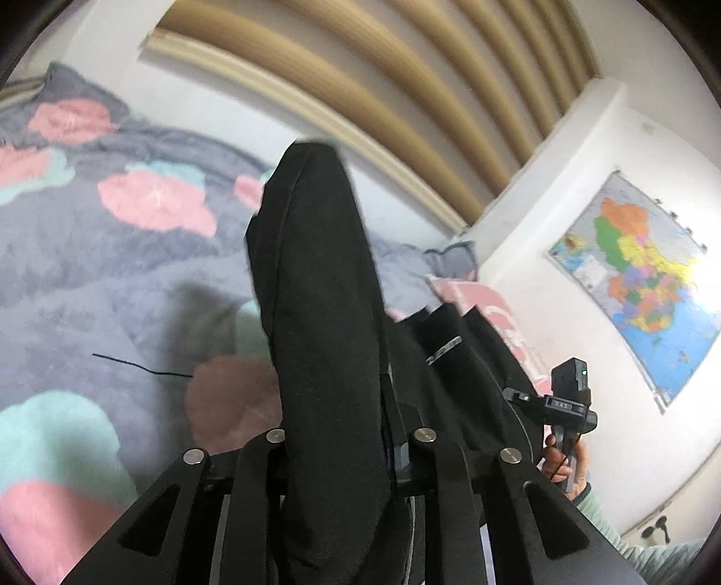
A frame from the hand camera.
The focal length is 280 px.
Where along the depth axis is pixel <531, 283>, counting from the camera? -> 42.6 in
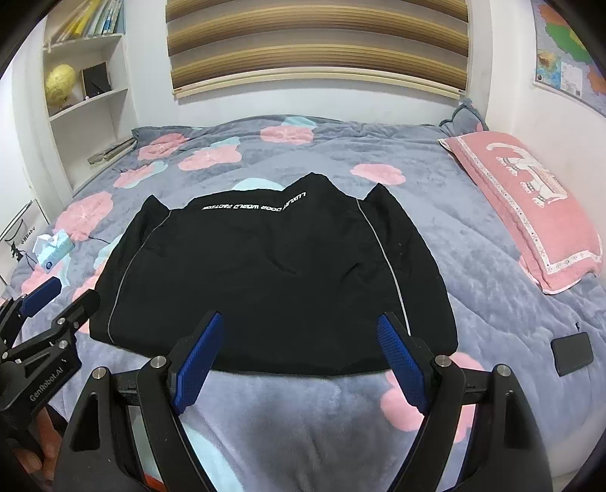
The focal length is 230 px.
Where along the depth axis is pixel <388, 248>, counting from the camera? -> 12.2 in
